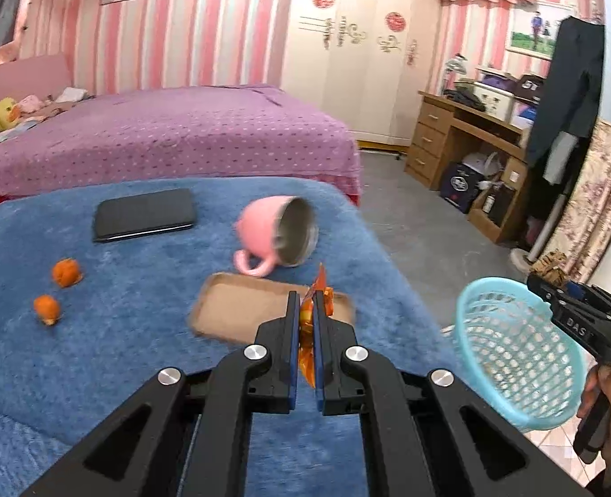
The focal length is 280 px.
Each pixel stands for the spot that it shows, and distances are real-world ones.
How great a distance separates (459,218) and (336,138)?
116.5 centimetres

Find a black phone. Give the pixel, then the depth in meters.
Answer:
(144, 214), 0.327 meters

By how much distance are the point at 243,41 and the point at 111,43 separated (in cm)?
139.8

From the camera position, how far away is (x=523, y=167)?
3.895 ft

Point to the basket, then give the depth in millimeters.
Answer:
(515, 350), 355 millimeters

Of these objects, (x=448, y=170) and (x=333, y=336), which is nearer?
(x=333, y=336)

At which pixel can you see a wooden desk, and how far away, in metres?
[462,140], 1.745 metres

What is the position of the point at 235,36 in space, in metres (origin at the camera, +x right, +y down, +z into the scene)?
(-0.692, -2.067, 2.056)

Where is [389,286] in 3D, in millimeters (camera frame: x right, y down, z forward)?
(96, 44, 303)

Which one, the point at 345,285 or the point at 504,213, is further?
the point at 504,213

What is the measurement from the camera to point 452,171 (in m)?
1.805

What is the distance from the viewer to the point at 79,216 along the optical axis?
311mm

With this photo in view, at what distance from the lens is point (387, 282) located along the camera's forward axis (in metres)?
0.307

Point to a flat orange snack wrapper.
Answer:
(310, 341)

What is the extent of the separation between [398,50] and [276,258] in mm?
2735

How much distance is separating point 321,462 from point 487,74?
245.9cm

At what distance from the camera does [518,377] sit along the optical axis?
1.102 ft

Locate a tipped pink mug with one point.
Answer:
[278,238]

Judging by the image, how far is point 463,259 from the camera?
128.6cm

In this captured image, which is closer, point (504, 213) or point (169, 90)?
point (504, 213)

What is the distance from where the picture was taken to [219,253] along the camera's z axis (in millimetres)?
318

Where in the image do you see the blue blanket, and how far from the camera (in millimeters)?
(82,350), 179 millimeters

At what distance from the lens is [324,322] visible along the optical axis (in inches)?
3.61
